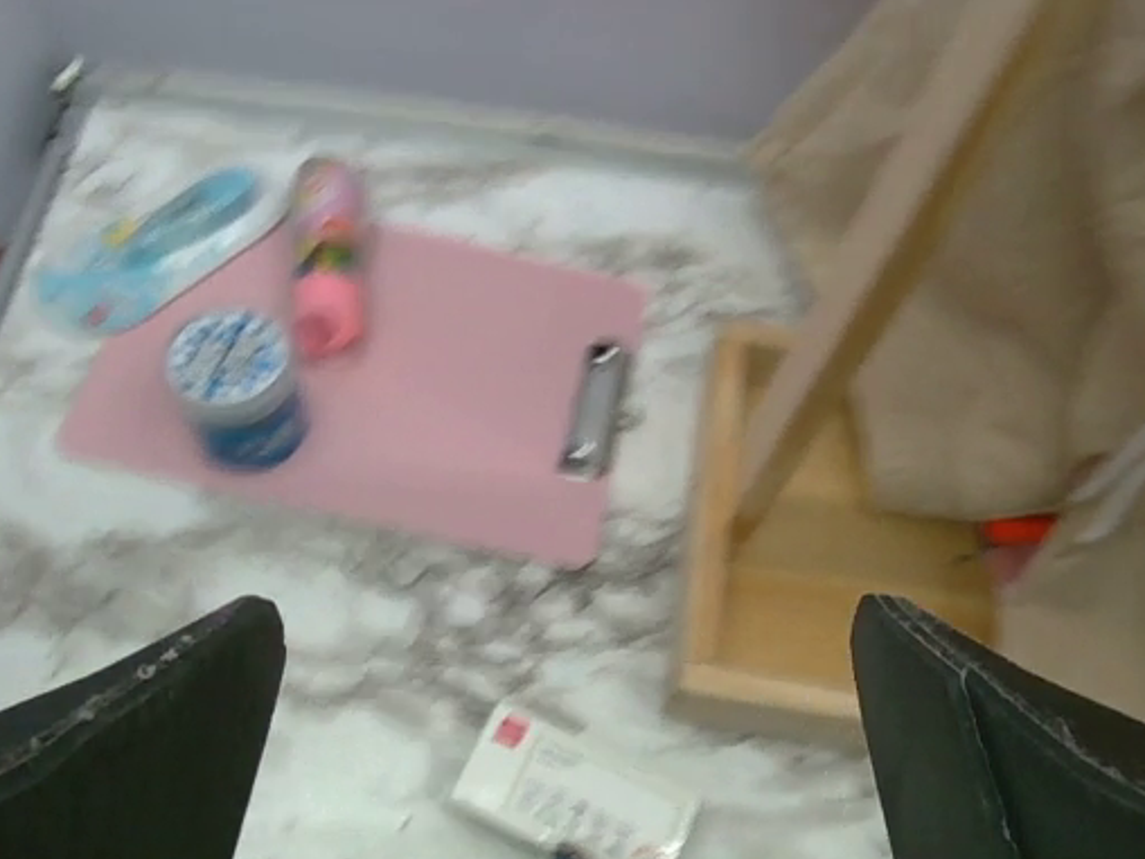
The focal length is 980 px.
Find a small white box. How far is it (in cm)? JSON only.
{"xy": [560, 796], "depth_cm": 46.3}
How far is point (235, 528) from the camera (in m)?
0.537
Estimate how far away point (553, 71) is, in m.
0.690
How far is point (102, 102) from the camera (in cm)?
66.8
